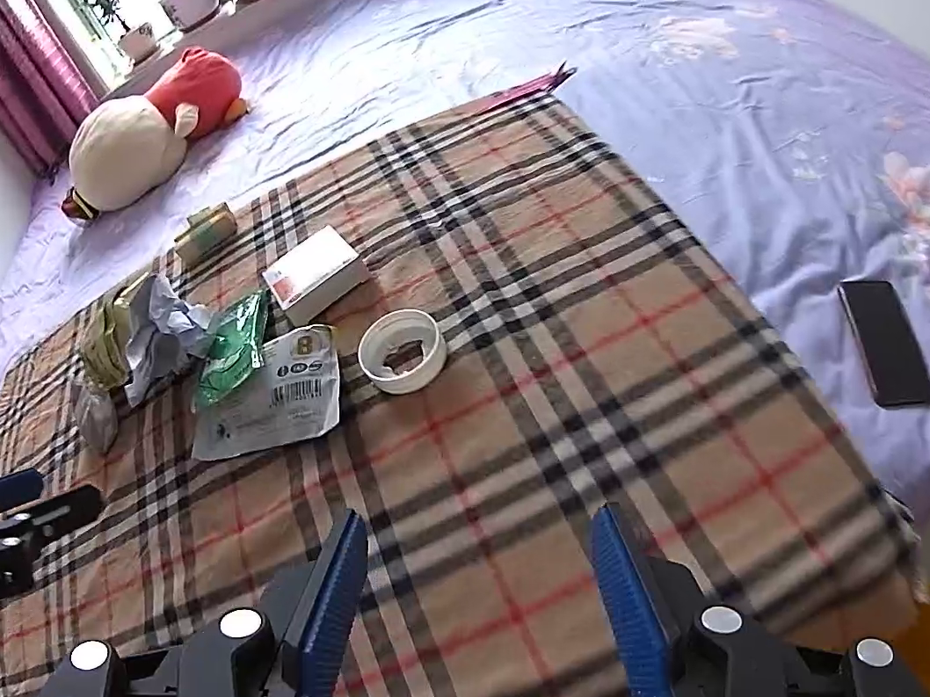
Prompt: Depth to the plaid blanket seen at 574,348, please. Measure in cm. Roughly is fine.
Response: 23 centimeters

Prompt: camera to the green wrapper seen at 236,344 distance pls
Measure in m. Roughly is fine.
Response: 0.25 meters

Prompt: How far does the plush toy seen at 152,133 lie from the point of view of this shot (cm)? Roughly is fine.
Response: 96 centimeters

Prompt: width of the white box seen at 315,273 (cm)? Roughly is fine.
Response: 5 centimeters

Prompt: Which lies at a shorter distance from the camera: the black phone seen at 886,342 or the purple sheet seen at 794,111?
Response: the black phone

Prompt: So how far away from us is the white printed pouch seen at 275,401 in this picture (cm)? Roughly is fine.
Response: 24 centimeters

